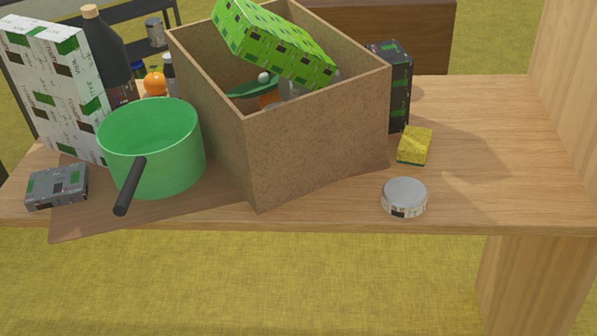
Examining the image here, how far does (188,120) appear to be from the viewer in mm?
1123

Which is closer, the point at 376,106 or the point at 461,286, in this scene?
the point at 376,106

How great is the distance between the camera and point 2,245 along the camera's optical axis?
7.107 feet

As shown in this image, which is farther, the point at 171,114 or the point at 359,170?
the point at 171,114

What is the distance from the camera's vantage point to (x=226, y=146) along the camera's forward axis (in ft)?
3.287

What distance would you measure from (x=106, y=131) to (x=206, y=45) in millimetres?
293

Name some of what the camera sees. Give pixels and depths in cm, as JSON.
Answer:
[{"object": "box", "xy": [272, 43], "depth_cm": 93.4}, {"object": "can", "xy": [404, 197], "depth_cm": 95.3}, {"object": "sponge", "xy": [414, 146], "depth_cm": 106.3}]

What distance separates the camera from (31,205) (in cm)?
102.5

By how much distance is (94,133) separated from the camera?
106.3 centimetres

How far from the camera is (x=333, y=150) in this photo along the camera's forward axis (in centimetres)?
99.3

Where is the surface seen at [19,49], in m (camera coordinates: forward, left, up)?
(1.005, 0.536, 0.227)

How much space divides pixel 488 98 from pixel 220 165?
2.124 ft

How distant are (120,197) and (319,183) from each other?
37.6cm

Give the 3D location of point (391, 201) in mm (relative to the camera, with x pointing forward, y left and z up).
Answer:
(949, -169, -61)

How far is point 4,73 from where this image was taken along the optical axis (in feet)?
6.338

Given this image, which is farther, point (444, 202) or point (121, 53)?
point (121, 53)

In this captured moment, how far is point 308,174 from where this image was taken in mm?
995

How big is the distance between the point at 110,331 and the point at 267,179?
1.190 m
